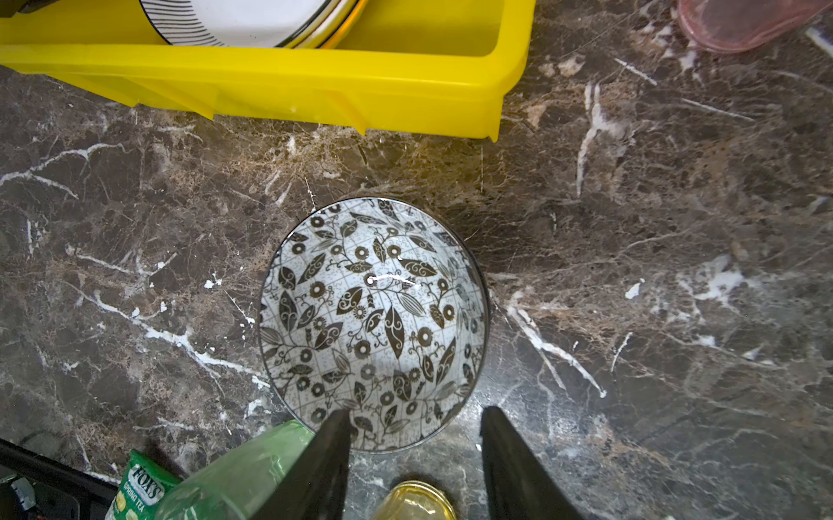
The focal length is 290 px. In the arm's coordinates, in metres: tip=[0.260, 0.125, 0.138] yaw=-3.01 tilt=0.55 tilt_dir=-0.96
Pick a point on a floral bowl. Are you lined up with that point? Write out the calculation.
Floral bowl: at (374, 323)
Going straight down, the gripper lands at: (447, 357)
Gap right in the image ≈ -0.050 m
Gap up in the image ≈ 0.012 m
Image right, in the arm's axes = (cos(yaw), sin(yaw)) = (cos(-3.01), sin(-3.01)) = (-0.991, -0.131)
Image up, in the arm's axes = (-sin(yaw), cos(yaw)) = (0.131, -0.991)
Move = gap right · image right + gap up · image up = -0.050 · (-0.991, -0.131) + 0.012 · (0.131, -0.991) = (0.051, -0.005) m
New position = tip + move = (0.260, 0.125) + (0.051, -0.005) = (0.311, 0.120) m
Distance to move = √(0.051² + (-0.005)²) = 0.051 m
Lined up (within 0.02 m)? 0.051 ≥ 0.02, so no
